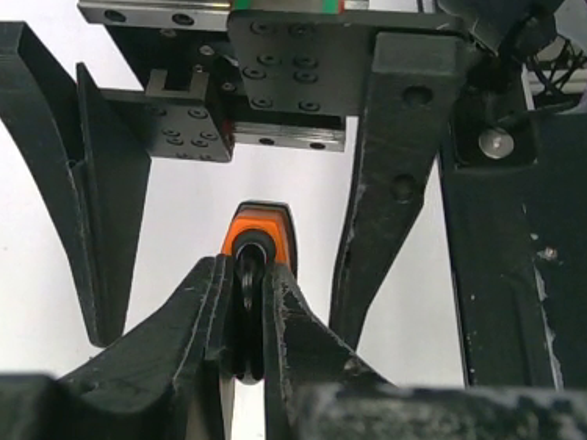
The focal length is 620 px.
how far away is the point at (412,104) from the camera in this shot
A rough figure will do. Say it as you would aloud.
one hundred fifty-three millimetres
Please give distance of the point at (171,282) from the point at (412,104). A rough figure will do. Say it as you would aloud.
three hundred eighty-nine millimetres
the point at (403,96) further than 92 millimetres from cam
yes
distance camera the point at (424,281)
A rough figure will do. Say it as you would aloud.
five hundred seven millimetres
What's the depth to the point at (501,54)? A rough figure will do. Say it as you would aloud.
four hundred seventy-four millimetres
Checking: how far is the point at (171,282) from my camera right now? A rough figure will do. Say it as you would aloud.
five hundred eleven millimetres
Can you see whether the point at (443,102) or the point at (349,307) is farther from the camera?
the point at (349,307)
